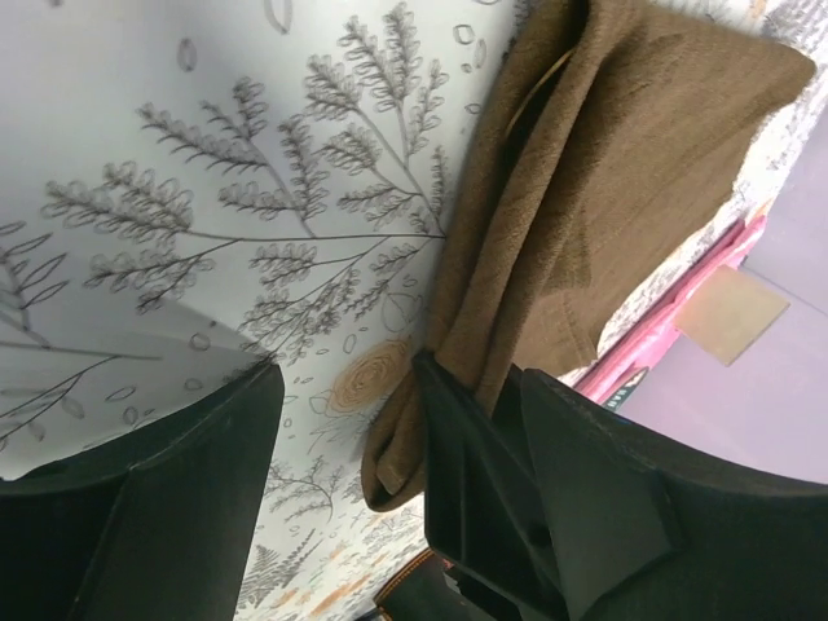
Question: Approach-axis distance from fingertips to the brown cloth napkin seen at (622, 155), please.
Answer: approx. 9.3 cm

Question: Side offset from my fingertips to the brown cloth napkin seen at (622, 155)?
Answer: right 8.7 cm

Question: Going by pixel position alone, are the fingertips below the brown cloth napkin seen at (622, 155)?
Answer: yes

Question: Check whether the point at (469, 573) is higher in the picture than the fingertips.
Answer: no

